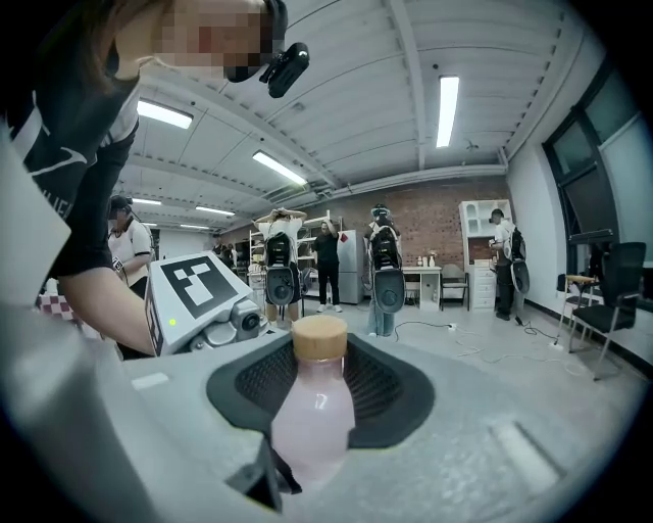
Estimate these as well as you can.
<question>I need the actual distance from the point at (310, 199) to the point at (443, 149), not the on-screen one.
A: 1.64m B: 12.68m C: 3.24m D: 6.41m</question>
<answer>C</answer>
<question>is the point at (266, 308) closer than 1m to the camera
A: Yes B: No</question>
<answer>B</answer>
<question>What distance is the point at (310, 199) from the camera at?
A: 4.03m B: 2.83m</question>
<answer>A</answer>
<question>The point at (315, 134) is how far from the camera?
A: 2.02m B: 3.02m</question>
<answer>A</answer>
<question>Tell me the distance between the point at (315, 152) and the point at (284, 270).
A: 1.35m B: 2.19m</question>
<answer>B</answer>
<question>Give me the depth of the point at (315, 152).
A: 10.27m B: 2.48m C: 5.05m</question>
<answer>B</answer>
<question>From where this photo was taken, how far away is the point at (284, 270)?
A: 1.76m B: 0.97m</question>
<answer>A</answer>
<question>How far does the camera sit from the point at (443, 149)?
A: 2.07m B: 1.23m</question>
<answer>A</answer>
